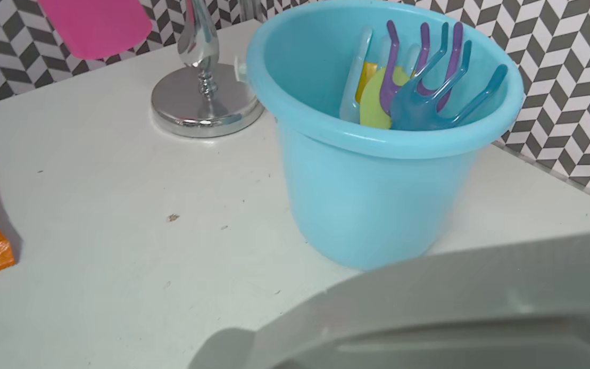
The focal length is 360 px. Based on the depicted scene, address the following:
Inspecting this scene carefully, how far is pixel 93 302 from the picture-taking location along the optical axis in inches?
13.66

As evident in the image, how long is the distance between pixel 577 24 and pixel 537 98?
0.304 ft

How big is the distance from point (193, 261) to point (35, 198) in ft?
0.618

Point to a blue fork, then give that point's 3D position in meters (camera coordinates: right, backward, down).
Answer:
(425,104), at (0.114, -0.291, -0.065)

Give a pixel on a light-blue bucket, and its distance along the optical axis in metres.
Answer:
(375, 198), 0.253 metres

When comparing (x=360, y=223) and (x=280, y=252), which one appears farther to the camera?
(x=280, y=252)

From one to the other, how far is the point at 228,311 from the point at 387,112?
22.2 centimetres

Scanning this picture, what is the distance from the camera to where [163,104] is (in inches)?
19.56

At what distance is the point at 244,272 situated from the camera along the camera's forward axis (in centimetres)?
36.2

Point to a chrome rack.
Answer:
(205,104)

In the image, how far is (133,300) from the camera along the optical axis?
34.8 centimetres

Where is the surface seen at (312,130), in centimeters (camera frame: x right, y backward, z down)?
(1.2, -21.7, -3.0)

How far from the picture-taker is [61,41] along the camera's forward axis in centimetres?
57.6

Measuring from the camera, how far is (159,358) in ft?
1.027

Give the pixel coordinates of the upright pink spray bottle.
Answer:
(458, 336)

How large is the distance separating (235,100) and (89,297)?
265 millimetres

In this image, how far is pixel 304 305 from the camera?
7.0cm

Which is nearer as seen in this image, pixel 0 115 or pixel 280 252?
pixel 280 252

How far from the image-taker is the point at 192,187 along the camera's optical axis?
1.426ft

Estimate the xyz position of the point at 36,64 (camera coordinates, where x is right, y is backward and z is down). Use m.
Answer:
(-0.359, -0.573, -0.160)

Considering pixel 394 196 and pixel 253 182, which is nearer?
pixel 394 196
